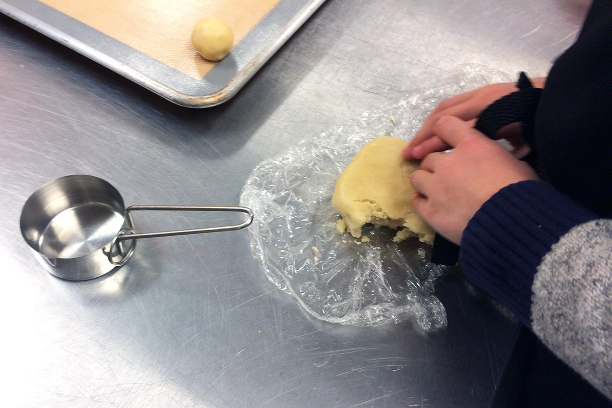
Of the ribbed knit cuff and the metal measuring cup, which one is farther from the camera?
metal measuring cup
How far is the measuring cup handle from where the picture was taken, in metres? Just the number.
0.348
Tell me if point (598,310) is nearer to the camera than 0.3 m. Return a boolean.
True
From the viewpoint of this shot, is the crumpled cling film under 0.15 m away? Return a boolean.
False
